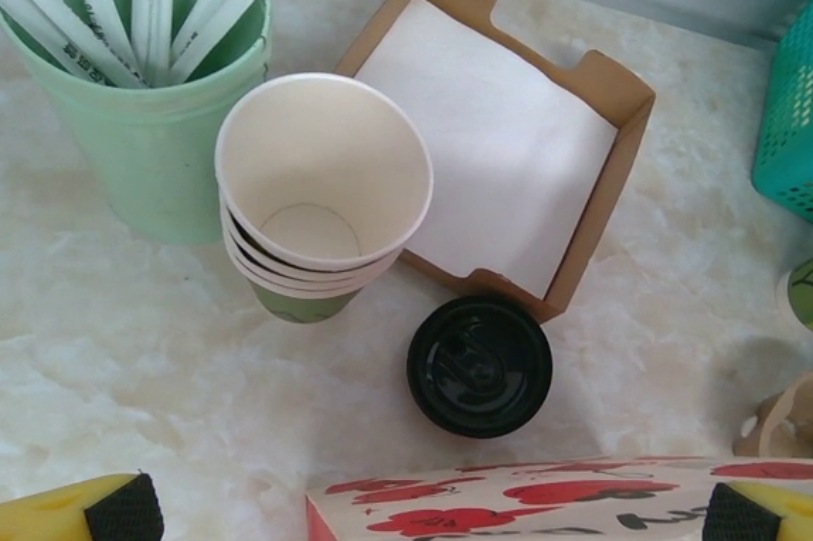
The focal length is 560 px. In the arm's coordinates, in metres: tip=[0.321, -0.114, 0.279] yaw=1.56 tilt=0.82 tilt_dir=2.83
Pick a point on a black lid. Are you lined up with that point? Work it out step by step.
Black lid: pixel (480, 363)
Spot straight below the gripper: (299, 491)
Offset right in the image ≈ 0.108 m
Offset up in the image ≈ 0.080 m
Image right, in the arm's axes = (cos(yaw), sin(yaw)) = (cos(1.56), sin(1.56)) = (0.011, 1.000)
Image up, in the arm's axes = (-sin(yaw), cos(yaw)) = (-1.000, 0.011)
Move = offset right * image right + offset up * image up = 0.108 * (0.011, 1.000) + 0.080 * (-1.000, 0.011) = (-0.079, 0.109) m
Goal = tip + move = (0.321, -0.114) + (-0.079, 0.109) = (0.242, -0.005) m
Length of the move = sqrt((-0.079)^2 + 0.109^2) = 0.135 m
Lined up (within 0.02 m)? 0.135 >= 0.02, so no
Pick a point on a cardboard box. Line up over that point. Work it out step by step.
Cardboard box: pixel (599, 80)
Spot straight below the gripper: (299, 491)
Offset right in the image ≈ 0.207 m
Offset up in the image ≈ 0.311 m
Image right, in the arm's axes = (cos(yaw), sin(yaw)) = (cos(1.56), sin(1.56)) = (0.011, 1.000)
Image up, in the arm's axes = (-sin(yaw), cos(yaw)) = (-1.000, 0.011)
Move = offset right * image right + offset up * image up = 0.207 * (0.011, 1.000) + 0.311 * (-1.000, 0.011) = (-0.309, 0.210) m
Goal = tip + move = (0.321, -0.114) + (-0.309, 0.210) = (0.012, 0.096) m
Length of the move = sqrt((-0.309)^2 + 0.210^2) = 0.374 m
Already lined up (within 0.02 m)? 0.374 >= 0.02, so no
